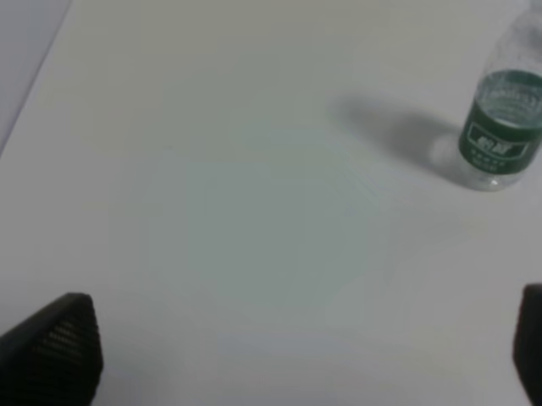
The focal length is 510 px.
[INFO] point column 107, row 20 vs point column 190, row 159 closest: point column 190, row 159
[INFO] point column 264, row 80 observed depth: 0.512 m
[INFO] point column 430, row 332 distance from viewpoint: 0.364 m
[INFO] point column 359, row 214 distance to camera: 0.420 m
